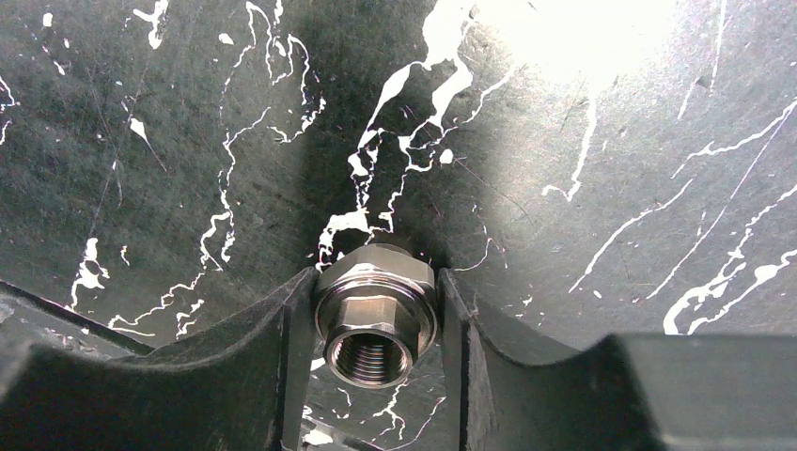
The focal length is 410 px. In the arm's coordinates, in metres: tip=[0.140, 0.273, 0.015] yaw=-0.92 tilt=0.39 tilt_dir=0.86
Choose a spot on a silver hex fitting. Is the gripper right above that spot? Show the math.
Silver hex fitting: at (374, 291)
Where the gripper would land: (378, 272)
Gap right in the image ≈ 0.002 m
Gap up in the image ≈ 0.012 m (as if seen from straight overhead; perspective puts the point's pixel below the landing spot)
Image right, in the arm's axes = (cos(yaw), sin(yaw)) = (cos(-0.92), sin(-0.92)) = (0.606, -0.796)
Image up, in the arm's axes = (-sin(yaw), cos(yaw)) = (0.796, 0.606)
Move = gap right × image right + gap up × image up = 0.002 × (0.606, -0.796) + 0.012 × (0.796, 0.606) = (0.011, 0.006) m
New position = tip + move = (0.140, 0.273) + (0.011, 0.006) = (0.151, 0.279) m
Distance to move = √(0.011² + 0.006²) = 0.013 m
Lined up (within 0.02 m)? 0.013 < 0.02, so yes
